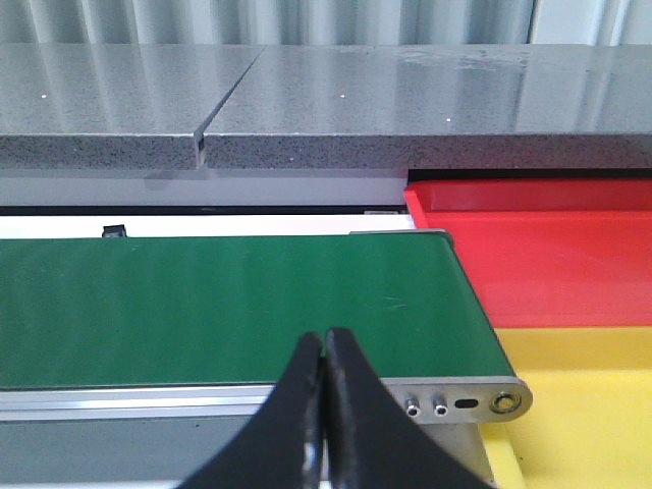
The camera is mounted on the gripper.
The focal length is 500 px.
If the robot shifts sideways to the camera's right, does it go toward or away from the yellow plastic tray near (x=585, y=432)? -> Toward
Moving sideways at a steady speed, the yellow plastic tray near (x=585, y=432) would exit the picture quickest by heading which way, right or left? -> Right
